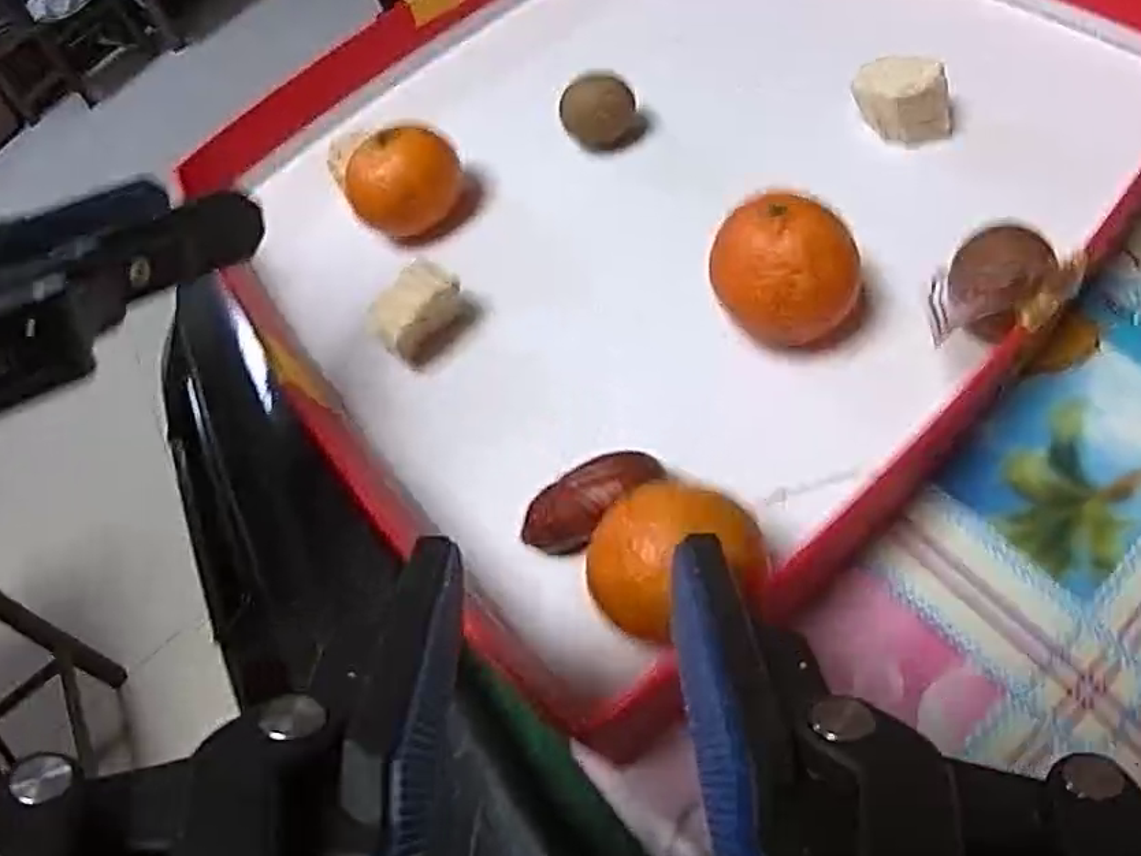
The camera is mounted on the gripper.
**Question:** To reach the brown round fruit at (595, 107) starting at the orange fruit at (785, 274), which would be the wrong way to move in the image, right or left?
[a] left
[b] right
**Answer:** b

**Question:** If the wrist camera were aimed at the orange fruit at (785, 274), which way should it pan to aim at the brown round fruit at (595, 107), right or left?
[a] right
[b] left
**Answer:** b

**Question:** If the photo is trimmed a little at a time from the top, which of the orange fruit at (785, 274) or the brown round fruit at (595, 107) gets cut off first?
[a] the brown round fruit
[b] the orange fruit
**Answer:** a

